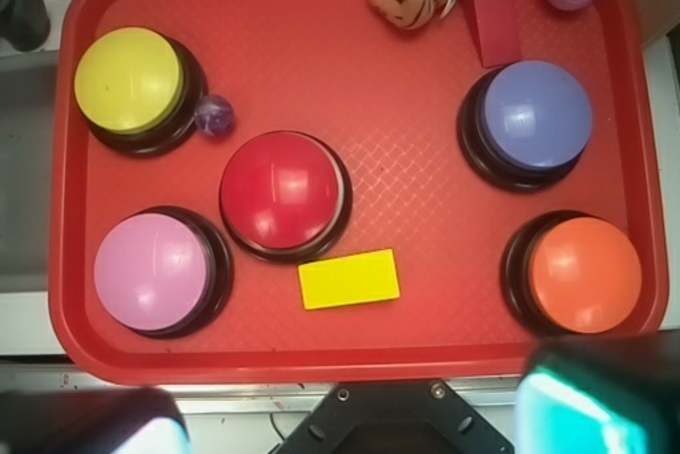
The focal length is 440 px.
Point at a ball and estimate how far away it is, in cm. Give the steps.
Position in the image: (213, 113)
Edges: (199, 102), (230, 132)
Size in the image = √((230 − 199)² + (132 − 102)²) = 43 px
Physical size ≈ 2.6 cm
Distance from the camera = focal length × physical size / size in the image = 440 × 2.6 / 43 = 26.6 cm
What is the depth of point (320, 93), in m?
0.303
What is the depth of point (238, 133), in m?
0.300
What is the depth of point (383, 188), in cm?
29.8
